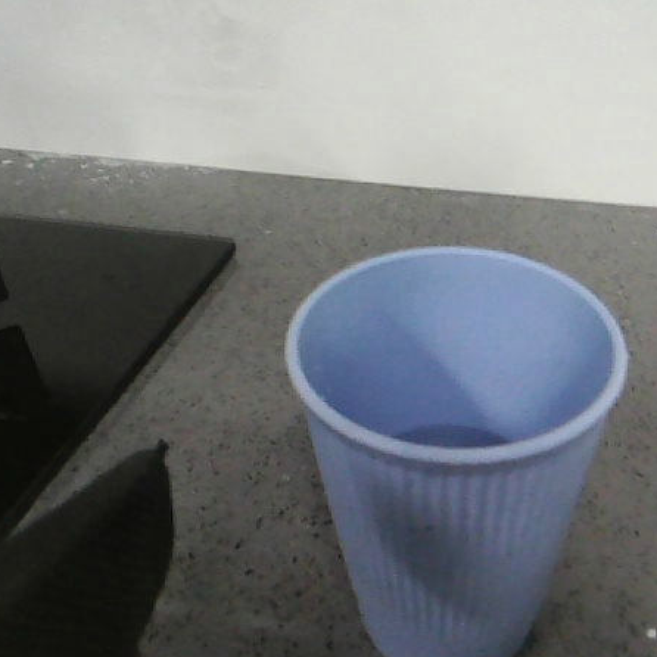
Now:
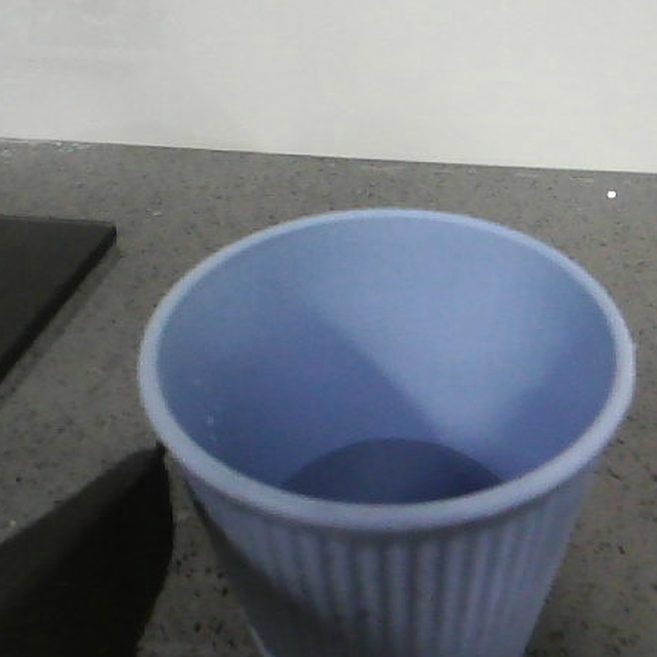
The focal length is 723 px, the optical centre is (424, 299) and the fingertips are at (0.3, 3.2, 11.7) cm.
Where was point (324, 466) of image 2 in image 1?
[408, 435]
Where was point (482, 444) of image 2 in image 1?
[520, 431]
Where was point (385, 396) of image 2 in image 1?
[450, 391]
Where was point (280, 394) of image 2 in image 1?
[372, 382]
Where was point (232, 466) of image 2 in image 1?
[351, 420]
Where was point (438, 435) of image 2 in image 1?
[486, 423]
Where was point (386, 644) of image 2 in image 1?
[445, 552]
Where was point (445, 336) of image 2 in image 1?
[496, 347]
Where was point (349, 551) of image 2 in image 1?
[423, 479]
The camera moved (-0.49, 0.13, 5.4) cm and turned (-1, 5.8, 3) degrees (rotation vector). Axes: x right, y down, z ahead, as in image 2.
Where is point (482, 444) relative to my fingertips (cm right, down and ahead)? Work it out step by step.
Same point in image 1: (520, 431)
Lens distortion: small
Without the rotation = (520, 431) rotated by (1, -5.8, -3) degrees = (452, 414)
Shift in x = 452 - 482 = -30 px
Pixels from centre = 452 - 424 = 28 px
Depth = (focal length · move right - pixels from centre · move ahead) / shift = (723 · (-0.49) - 28 · 5.4) / (-30) = (-354.27 - 151.2) / (-30) = -505.47 / (-30) = 16.8 cm
Right of the camera = (x - centre x) · depth / focal length = (482 - 424) · 16.8 / 723 = 1.3 cm
Down from the camera = (y - centre y) · depth / focal length = (444 - 299) · 16.8 / 723 = 3.4 cm
From the fingertips = (right, down, depth) - fingertips = (1.3, 3.4, 16.8) - (0.3, 3.2, 11.7) = (1.0, 0.2, 5.1) cm
Between the fingers? no
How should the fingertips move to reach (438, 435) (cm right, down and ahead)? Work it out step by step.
Same point in image 1: (486, 423)
Lens distortion: small
Without the rotation = (486, 423) rotated by (1, -5.8, -3) degrees = (419, 408)
Shift in y = 408 - 435 = -27 px
Pixels from centre = 408 - 299 = 109 px
Depth = (focal length · move down - pixels from centre · move ahead) / shift = (723 · 0.13 - 109 · 5.4) / (-27) = (93.99 - 588.6) / (-27) = -494.61 / (-27) = 18.3 cm
Right of the camera = (x - centre x) · depth / focal length = (438 - 424) · 18.3 / 723 = 0.4 cm
Down from the camera = (y - centre y) · depth / focal length = (435 - 299) · 18.3 / 723 = 3.4 cm
From the fingertips = (right, down, depth) - fingertips = (0.4, 3.4, 18.3) - (0.3, 3.2, 11.7) = (0.1, 0.2, 6.6) cm
Between the fingers? no
